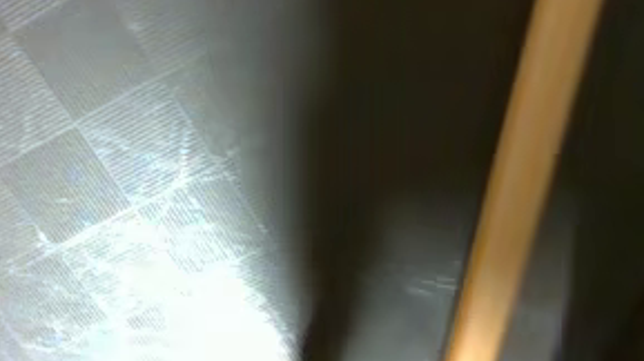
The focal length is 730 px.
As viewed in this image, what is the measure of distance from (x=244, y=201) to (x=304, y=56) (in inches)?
0.81

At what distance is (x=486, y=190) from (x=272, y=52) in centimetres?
3.1

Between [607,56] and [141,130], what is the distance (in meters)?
0.057

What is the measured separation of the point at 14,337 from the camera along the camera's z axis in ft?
0.346

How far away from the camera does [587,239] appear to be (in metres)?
0.091

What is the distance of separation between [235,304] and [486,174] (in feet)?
0.126

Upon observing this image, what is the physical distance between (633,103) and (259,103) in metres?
0.046

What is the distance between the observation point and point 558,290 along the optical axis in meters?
0.094

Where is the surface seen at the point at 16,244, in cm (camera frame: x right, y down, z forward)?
(-4.0, 0.8, 10.0)

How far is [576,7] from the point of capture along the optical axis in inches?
3.17

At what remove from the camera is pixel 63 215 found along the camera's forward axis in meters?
0.098

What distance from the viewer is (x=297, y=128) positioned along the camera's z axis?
0.091 m

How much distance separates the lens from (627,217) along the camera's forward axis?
8.9cm

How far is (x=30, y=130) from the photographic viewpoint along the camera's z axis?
9.4 centimetres

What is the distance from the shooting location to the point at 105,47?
0.090m

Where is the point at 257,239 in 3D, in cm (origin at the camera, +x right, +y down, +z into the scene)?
(-0.8, 0.8, 9.7)

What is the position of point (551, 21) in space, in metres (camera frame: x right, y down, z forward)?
(0.027, -0.018, 0.081)

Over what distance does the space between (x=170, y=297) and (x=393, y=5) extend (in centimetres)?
4.9
